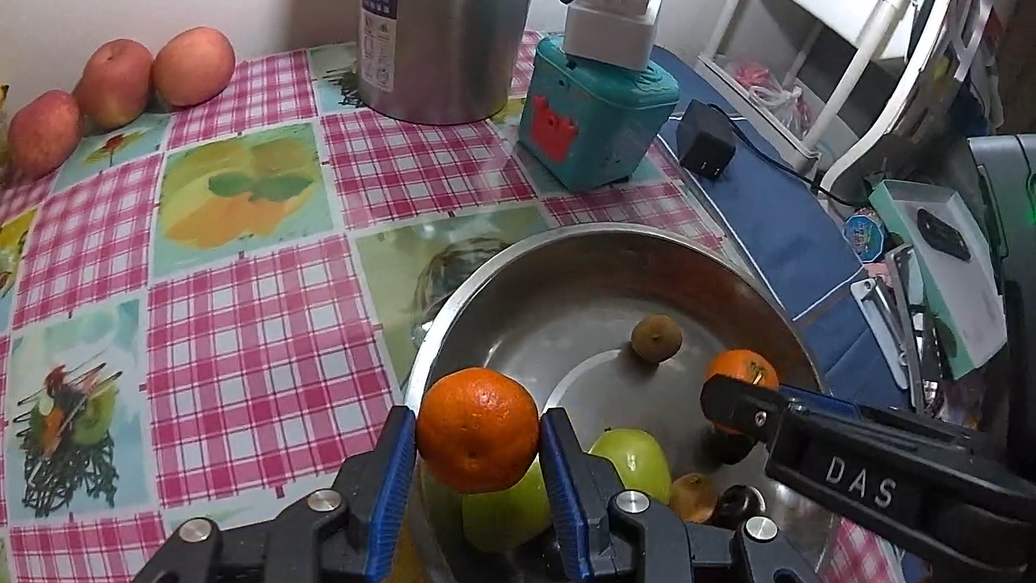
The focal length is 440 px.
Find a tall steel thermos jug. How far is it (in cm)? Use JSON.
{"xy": [438, 58], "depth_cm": 25.8}
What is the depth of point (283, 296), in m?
0.208
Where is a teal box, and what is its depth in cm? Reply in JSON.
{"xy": [590, 123], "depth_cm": 23.1}
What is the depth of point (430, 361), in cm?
16.9
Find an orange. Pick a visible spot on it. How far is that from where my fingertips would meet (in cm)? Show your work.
Where the fingertips would meet: pixel (471, 417), depth ~ 13.1 cm
Orange: pixel (478, 423), depth ~ 11.2 cm
Forward = object depth - fingertip depth = 11.2 - 13.1 = -1.9 cm
Right of the fingertips ~ 0.2 cm
Down from the fingertips ~ -0.3 cm
Straight-line distance = sqrt(forward**2 + right**2 + down**2) = sqrt((-1.9)**2 + 0.2**2 + (-0.3)**2) = 1.9 cm
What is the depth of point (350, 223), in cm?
23.6
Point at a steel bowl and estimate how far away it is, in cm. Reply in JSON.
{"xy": [550, 313], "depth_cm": 22.0}
